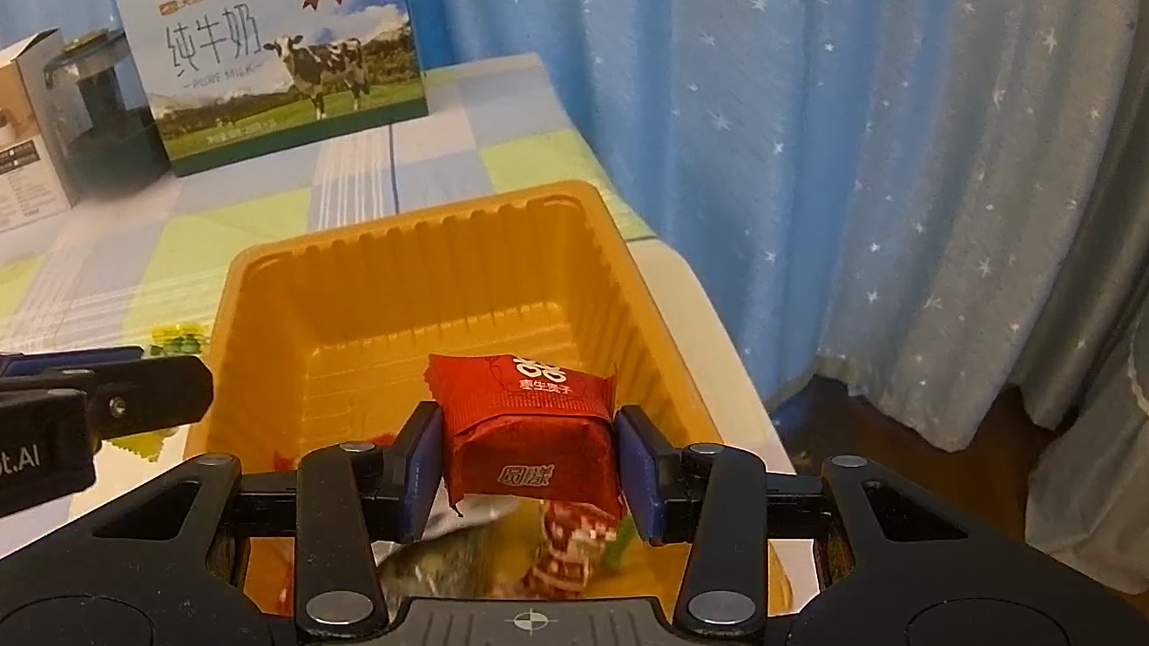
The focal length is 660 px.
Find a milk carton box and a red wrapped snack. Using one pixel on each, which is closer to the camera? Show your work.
Milk carton box: pixel (288, 53), depth ≈ 56.2 cm
Red wrapped snack: pixel (528, 420), depth ≈ 13.0 cm
Compare the depths: 13.0 < 56.2
Closer to the camera: red wrapped snack
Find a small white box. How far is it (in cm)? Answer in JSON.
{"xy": [14, 131], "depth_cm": 52.6}
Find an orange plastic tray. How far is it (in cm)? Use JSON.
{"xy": [323, 288], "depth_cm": 36.9}
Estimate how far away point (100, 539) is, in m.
0.060
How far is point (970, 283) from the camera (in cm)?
86.5
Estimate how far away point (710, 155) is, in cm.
83.8
